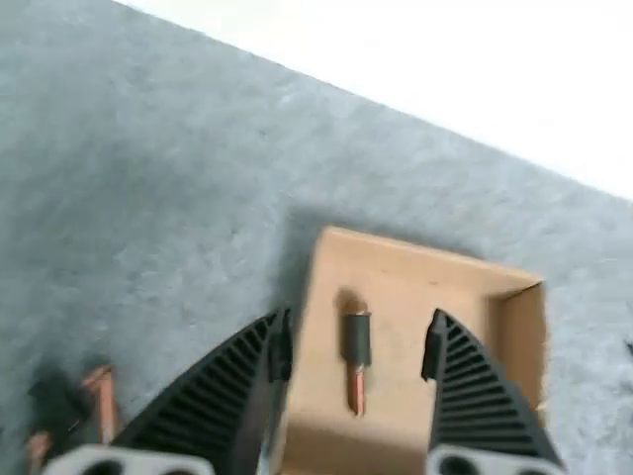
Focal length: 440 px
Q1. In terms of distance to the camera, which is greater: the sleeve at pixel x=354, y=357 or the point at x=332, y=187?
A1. The point at x=332, y=187

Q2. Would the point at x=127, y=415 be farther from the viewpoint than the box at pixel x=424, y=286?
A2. No

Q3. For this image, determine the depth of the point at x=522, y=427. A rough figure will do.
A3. About 8 cm

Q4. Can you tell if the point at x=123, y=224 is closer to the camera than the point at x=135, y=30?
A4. Yes

